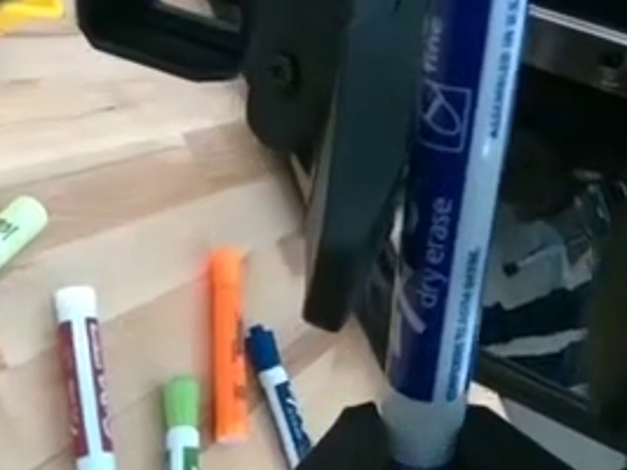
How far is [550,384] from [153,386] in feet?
0.976

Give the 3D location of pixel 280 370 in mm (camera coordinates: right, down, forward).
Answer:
(-20, 84, 466)

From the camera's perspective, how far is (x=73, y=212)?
0.405 meters

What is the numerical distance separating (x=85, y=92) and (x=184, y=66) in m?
0.302

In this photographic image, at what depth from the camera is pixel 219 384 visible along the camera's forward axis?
42.9 cm

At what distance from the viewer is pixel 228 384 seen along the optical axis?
0.429 metres

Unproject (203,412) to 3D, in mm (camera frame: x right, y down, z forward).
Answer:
(-62, 100, 422)

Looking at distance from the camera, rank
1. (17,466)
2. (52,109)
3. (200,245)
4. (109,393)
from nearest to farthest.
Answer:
(17,466) → (109,393) → (52,109) → (200,245)

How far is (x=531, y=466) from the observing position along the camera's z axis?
0.080 metres

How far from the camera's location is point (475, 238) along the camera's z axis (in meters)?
0.086

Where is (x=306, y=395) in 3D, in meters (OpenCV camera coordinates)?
(-0.004, 0.108, 0.505)

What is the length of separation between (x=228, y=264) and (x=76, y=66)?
5.54 inches

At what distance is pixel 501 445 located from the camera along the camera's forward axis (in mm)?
88

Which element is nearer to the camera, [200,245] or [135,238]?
[135,238]

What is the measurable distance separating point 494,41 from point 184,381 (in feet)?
1.149

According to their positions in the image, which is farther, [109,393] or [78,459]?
[109,393]

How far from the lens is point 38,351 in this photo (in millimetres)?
356

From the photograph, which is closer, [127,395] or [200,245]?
[127,395]

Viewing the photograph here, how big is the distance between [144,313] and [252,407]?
91 millimetres

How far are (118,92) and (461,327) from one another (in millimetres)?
413

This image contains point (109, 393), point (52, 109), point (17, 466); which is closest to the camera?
point (17, 466)

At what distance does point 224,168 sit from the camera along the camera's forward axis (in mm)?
525

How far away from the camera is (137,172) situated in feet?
1.496
